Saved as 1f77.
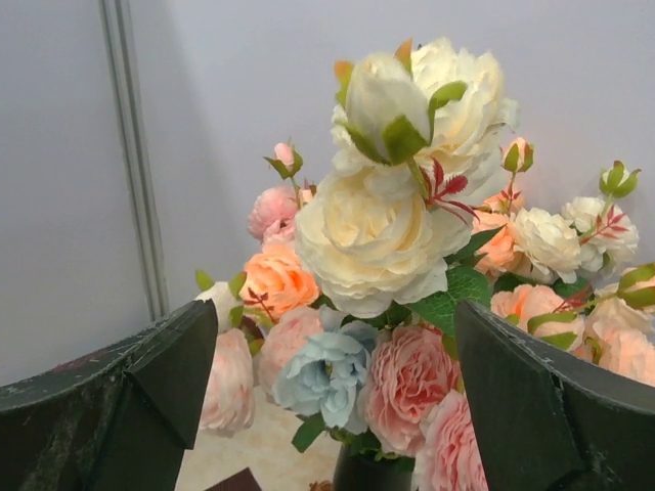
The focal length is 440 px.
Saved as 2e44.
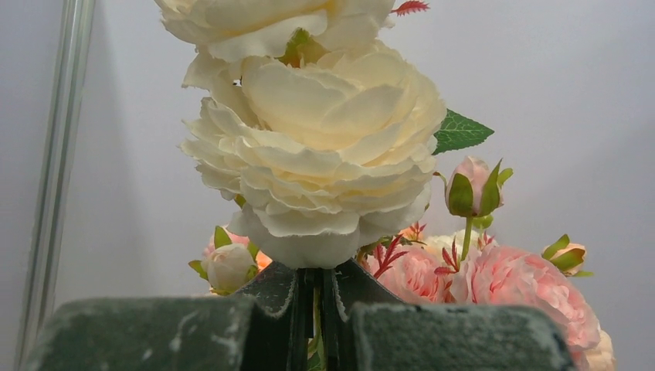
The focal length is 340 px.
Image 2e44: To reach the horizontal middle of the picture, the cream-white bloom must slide right.
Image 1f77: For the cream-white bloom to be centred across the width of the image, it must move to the left.
